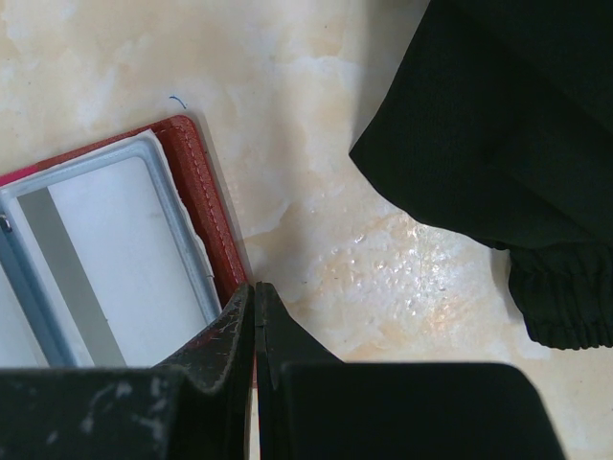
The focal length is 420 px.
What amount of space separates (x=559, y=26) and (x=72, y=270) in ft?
0.500

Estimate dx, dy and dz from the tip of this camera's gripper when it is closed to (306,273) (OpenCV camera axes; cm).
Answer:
(1.8, -0.6, 0.3)

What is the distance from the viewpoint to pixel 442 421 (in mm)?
32

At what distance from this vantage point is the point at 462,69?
0.101 metres

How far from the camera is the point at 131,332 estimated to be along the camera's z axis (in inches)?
5.75

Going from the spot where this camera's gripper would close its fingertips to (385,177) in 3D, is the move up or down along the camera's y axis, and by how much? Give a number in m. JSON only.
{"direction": "up", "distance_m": 0.038}

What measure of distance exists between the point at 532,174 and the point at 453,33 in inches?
1.56

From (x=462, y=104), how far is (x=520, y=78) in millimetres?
16

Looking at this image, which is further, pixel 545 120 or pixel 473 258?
pixel 473 258

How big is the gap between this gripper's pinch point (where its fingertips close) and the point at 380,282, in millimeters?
44

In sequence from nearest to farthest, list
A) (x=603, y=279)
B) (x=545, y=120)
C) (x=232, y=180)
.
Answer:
1. (x=545, y=120)
2. (x=603, y=279)
3. (x=232, y=180)

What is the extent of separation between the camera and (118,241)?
139mm

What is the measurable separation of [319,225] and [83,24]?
0.104 metres

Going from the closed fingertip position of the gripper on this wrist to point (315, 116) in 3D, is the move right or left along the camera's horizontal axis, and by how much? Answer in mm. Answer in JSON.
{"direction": "right", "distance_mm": 20}

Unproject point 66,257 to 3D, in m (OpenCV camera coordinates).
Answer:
(-0.086, 0.010, 0.140)

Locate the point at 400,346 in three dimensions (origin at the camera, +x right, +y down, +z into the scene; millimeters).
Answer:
(35, 44, 158)

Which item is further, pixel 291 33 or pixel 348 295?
pixel 348 295

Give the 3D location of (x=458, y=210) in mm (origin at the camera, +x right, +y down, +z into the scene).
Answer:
(44, -6, 126)

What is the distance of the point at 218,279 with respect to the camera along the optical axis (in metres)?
0.146

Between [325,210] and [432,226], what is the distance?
3.6 centimetres

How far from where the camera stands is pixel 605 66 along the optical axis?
0.247ft

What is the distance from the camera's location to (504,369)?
36 mm

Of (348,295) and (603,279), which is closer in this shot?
(603,279)

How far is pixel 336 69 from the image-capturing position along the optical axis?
13.5 centimetres

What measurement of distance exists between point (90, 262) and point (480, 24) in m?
0.135

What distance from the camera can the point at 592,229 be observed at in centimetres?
10.9

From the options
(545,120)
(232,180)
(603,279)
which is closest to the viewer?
(545,120)
